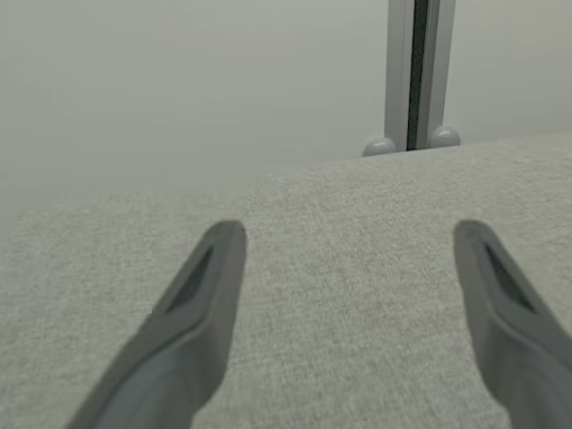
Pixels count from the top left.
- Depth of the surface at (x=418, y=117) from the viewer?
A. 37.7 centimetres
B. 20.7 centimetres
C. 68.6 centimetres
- C.
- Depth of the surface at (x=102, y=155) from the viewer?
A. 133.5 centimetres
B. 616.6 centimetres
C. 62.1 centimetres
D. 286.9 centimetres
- C.
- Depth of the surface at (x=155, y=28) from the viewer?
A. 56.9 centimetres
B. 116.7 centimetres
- A.
